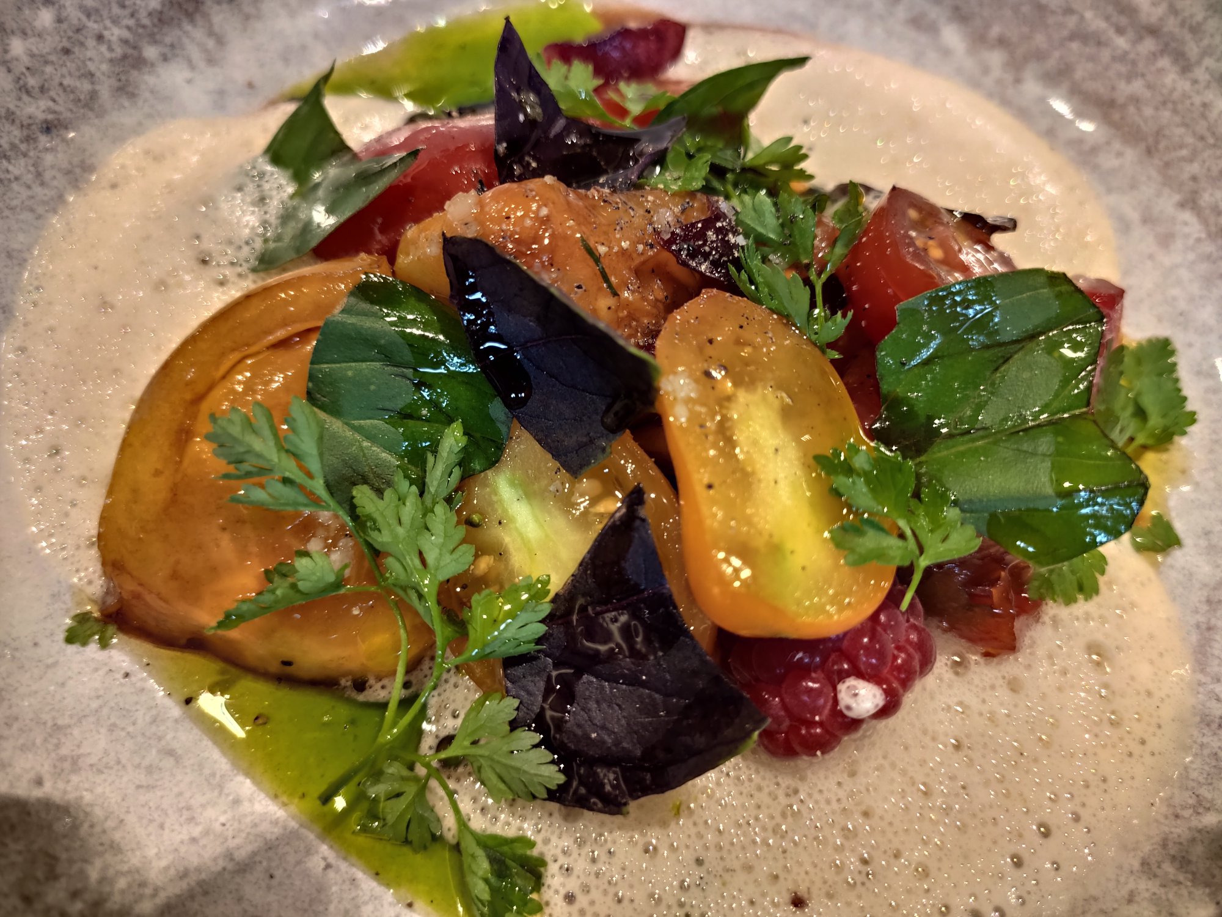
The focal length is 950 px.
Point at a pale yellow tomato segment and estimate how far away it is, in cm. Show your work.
Pixel: (759, 472)
Opposite edges: (715, 291), (800, 636)
Apparent size = √((800 - 715)² + (636 - 291)²) = 355 px
Actual size ≈ 3.6 cm
Distance from the camera = focal length × actual size / apparent size = 950 × 3.6 / 355 = 9.6 cm
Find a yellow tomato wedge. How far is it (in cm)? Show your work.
Pixel: (226, 538)
Opposite edges: (226, 307), (248, 666)
Apparent size = √((248 - 226)² + (666 - 307)²) = 360 px
Actual size ≈ 4.1 cm
Distance from the camera = focal length × actual size / apparent size = 950 × 4.1 / 360 = 10.8 cm
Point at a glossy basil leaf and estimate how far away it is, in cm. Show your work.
Pixel: (624, 678)
Opposite edges: (607, 519), (644, 793)
Apparent size = √((644 - 607)² + (793 - 519)²) = 276 px
Actual size ≈ 2.9 cm
Distance from the camera = focal length × actual size / apparent size = 950 × 2.9 / 276 = 10.0 cm
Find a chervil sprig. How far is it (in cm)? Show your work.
Pixel: (896, 506)
Opposite edges: (816, 455), (953, 559)
Apparent size = √((953 - 816)² + (559 - 455)²) = 172 px
Actual size ≈ 1.7 cm
Distance from the camera = focal length × actual size / apparent size = 950 × 1.7 / 172 = 9.4 cm
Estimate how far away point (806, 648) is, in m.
0.103
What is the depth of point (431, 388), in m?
0.104
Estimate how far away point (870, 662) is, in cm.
10.3
